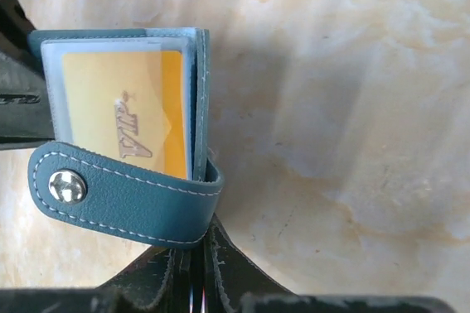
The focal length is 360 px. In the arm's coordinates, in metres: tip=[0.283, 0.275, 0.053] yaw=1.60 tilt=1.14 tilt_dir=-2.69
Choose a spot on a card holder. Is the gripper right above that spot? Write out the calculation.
Card holder: pixel (112, 197)
Spot straight below the gripper: (249, 218)
Gap right in the picture ≈ 0.021 m (as if seen from straight overhead; perspective puts the point's pixel left of the landing spot)
Gap up in the picture ≈ 0.007 m
Picture right, in the arm's axes = (cos(yaw), sin(yaw)) = (cos(1.60), sin(1.60)) = (-0.029, 1.000)
Picture up, in the arm's axes = (-sin(yaw), cos(yaw)) = (-1.000, -0.029)
Move = gap right × picture right + gap up × picture up = 0.021 × (-0.029, 1.000) + 0.007 × (-1.000, -0.029) = (-0.008, 0.021) m
Goal = tip + move = (0.283, 0.275) + (-0.008, 0.021) = (0.275, 0.296) m
Length of the move = √((-0.008)² + 0.021²) = 0.022 m
Lined up (within 0.02 m)? 0.022 ≥ 0.02, so no
